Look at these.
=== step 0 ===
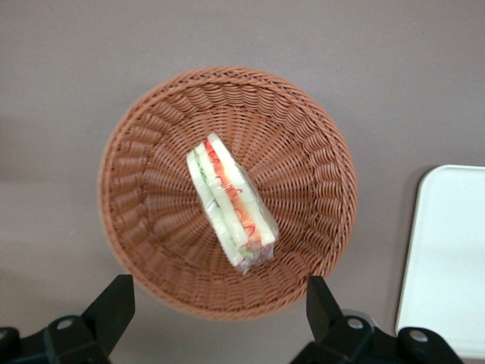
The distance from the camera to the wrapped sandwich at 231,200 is 29 centimetres.
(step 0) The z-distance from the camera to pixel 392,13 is 35 centimetres.
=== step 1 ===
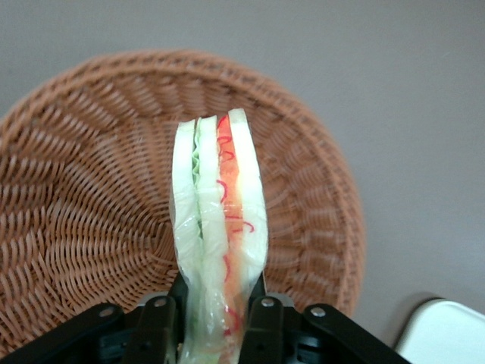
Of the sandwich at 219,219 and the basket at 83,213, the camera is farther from the basket.
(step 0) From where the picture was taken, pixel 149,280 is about 35 centimetres away.
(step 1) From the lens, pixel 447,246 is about 30 centimetres away.
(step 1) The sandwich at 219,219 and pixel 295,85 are 18 centimetres apart.
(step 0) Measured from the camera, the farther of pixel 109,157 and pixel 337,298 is pixel 337,298.
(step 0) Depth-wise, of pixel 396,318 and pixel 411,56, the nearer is pixel 411,56.
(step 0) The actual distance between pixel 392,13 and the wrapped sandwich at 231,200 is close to 30 centimetres.
